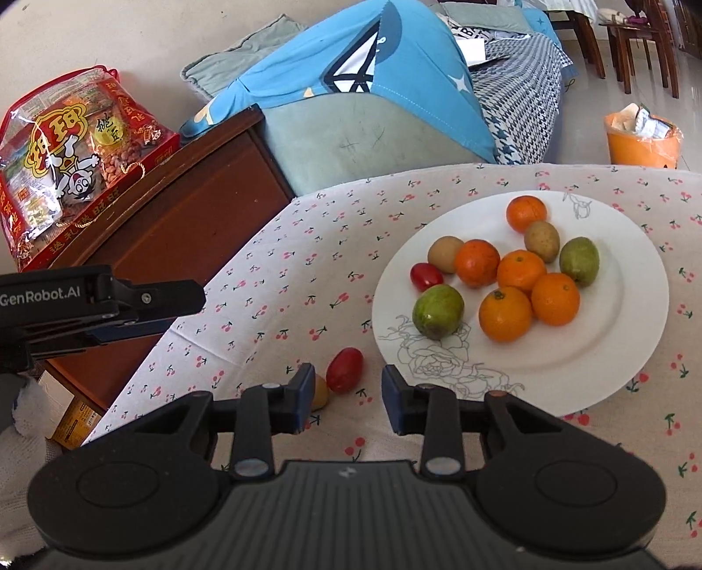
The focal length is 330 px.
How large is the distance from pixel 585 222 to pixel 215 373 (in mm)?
329

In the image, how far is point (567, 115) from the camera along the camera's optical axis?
3.577 ft

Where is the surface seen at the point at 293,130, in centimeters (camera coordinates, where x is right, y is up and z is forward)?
(-7.6, 23.7, 42.5)

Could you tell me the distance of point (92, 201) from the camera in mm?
429

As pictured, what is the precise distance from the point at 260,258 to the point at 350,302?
0.179 m

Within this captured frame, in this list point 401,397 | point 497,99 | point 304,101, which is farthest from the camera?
point 497,99

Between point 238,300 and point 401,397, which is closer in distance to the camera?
point 401,397

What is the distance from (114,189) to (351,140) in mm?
426

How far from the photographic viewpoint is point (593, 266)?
0.149 meters

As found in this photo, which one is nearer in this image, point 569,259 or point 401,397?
point 401,397

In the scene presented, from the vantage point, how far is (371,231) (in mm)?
330

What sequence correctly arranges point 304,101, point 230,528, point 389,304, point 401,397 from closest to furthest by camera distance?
point 230,528 < point 401,397 < point 389,304 < point 304,101

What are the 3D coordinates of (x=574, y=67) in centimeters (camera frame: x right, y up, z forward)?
(120.8, 120.5, 107.8)

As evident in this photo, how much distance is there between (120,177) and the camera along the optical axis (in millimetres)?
449

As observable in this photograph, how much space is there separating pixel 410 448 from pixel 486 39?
1675mm

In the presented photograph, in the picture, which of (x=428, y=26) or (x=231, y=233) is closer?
(x=428, y=26)

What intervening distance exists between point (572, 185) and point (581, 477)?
0.290m

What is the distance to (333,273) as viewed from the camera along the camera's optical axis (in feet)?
0.992

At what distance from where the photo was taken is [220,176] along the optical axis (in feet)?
1.377

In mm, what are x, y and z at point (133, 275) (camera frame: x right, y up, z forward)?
(-266, 25, 346)

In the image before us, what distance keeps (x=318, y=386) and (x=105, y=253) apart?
1.041 ft

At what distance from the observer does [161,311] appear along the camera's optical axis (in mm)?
146

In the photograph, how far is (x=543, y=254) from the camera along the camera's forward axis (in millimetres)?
182
